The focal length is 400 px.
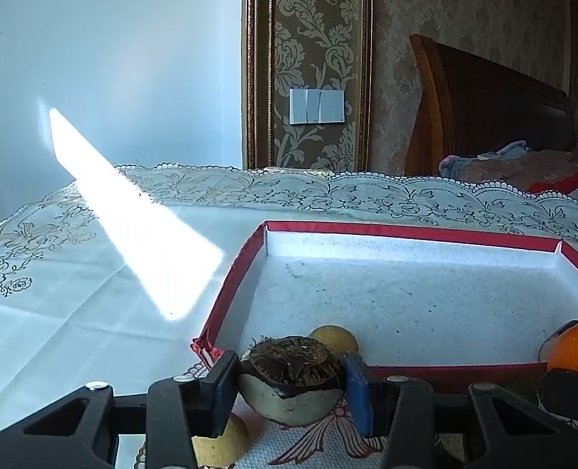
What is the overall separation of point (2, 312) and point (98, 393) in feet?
0.890

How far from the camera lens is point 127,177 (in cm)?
65.6

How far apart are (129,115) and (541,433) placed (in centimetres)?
89.2

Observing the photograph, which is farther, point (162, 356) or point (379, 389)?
point (162, 356)

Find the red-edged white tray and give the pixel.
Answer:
(401, 230)

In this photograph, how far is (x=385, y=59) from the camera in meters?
1.134

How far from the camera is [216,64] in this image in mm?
839

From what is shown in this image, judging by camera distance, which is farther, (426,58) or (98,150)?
(426,58)

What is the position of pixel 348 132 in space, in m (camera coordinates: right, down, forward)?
(0.165, -0.285, 1.079)

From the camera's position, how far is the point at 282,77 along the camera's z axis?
90.5 centimetres

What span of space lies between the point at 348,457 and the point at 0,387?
21.8 centimetres

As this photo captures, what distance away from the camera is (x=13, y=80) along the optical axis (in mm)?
627

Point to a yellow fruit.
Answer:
(222,442)

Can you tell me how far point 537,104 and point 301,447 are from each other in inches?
85.72

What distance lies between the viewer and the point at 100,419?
0.073 m

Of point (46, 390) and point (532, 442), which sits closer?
point (532, 442)

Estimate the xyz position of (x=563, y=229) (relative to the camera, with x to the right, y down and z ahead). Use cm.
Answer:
(40.4, -1.6, 48.4)

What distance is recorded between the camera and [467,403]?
8.5cm

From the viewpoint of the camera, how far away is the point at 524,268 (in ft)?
1.159
